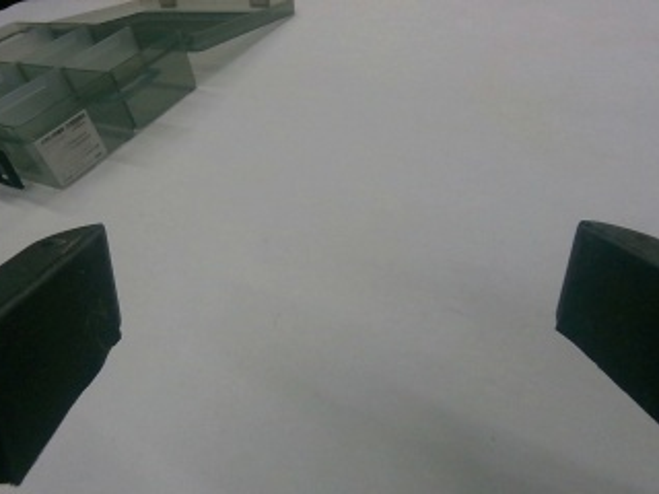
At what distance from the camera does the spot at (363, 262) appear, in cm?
17.7 centimetres

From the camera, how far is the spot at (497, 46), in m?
0.293 metres

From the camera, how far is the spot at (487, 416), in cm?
12.9 centimetres

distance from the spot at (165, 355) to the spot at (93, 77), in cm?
19.4 centimetres

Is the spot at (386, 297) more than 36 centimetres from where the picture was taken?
No

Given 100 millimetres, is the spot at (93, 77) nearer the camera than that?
No

